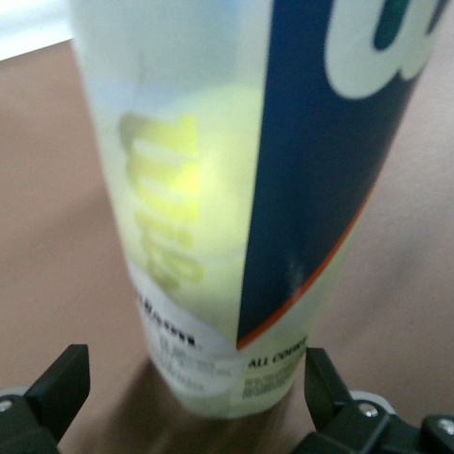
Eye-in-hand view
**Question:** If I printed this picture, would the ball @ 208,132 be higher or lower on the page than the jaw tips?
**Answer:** higher

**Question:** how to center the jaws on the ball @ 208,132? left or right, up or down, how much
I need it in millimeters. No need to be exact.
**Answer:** right by 8 and up by 90

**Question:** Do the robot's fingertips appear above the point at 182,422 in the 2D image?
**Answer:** yes

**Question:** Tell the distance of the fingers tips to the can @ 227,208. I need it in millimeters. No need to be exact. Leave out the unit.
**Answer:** 105

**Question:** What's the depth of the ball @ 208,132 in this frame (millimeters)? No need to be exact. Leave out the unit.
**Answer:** 74

